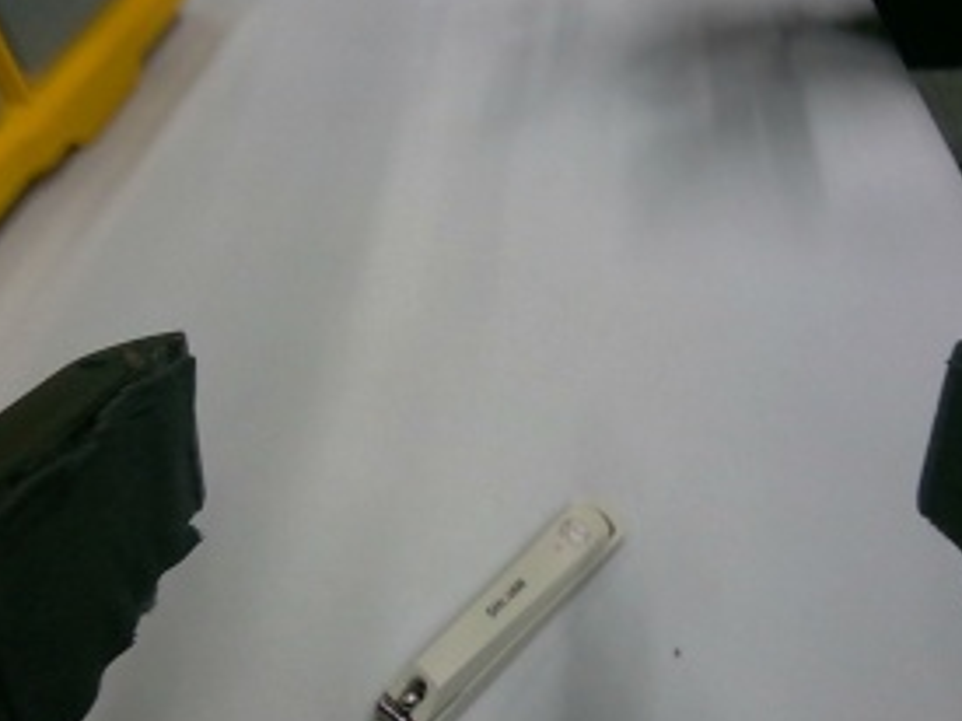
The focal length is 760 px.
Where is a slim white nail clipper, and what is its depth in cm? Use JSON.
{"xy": [446, 677], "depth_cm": 15.4}
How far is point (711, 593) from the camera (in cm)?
18.2
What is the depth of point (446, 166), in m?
0.297
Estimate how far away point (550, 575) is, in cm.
17.3
